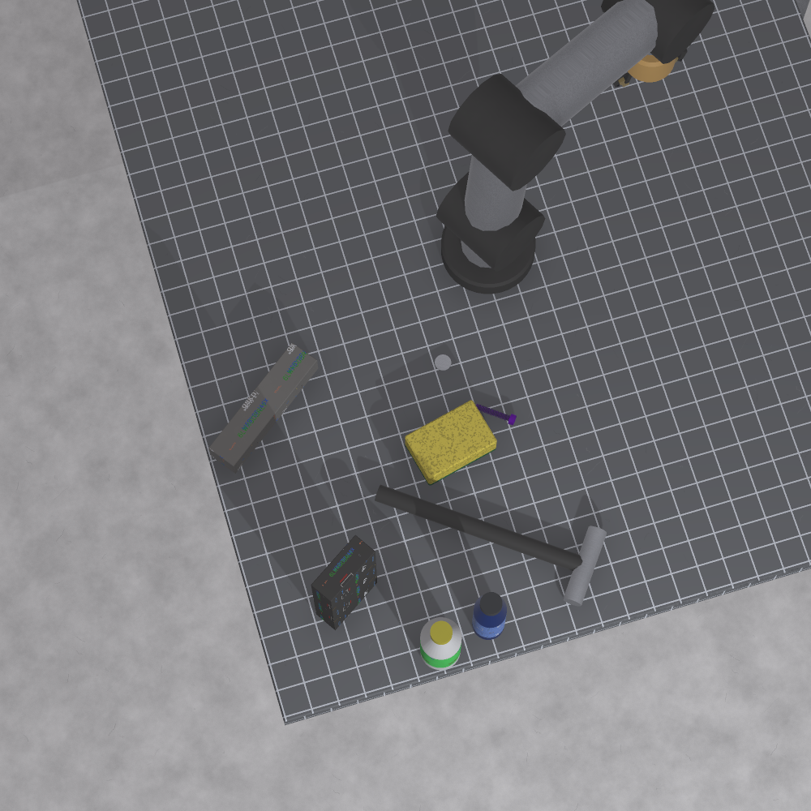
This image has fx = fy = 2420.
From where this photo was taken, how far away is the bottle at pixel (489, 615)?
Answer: The bottle at pixel (489, 615) sits 3.23m from the camera.
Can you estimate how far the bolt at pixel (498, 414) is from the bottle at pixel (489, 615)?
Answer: Between the bottle at pixel (489, 615) and the bolt at pixel (498, 414), the distance is 0.33m.
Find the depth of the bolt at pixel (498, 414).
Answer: Along the camera's viewing axis, the bolt at pixel (498, 414) is 3.43m out.
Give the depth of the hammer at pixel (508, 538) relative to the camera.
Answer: From the look of it, the hammer at pixel (508, 538) is 3.36m from the camera.
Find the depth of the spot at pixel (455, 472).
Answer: From the look of it, the spot at pixel (455, 472) is 3.41m from the camera.
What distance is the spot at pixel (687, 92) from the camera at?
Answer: The distance between the lens and the spot at pixel (687, 92) is 3.58m.
